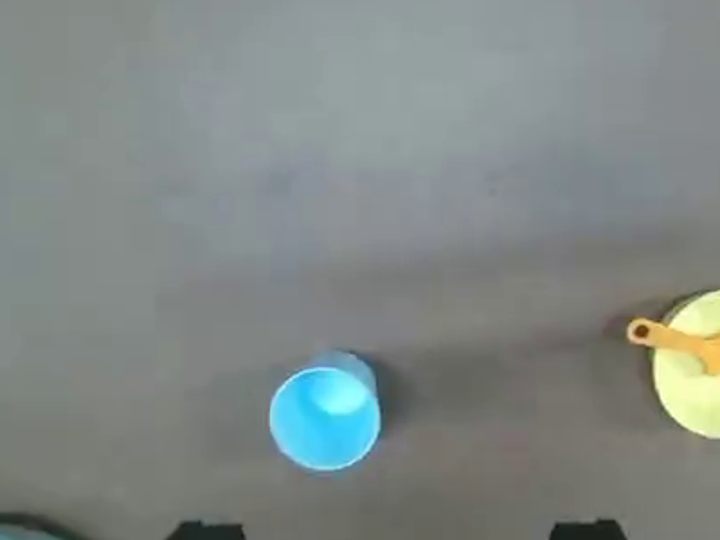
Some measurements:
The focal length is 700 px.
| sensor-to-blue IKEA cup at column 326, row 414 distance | 569 mm |
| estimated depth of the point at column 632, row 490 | 563 mm |
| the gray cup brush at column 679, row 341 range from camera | 499 mm |
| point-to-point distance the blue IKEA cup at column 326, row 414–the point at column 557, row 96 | 310 mm |
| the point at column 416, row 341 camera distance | 561 mm |
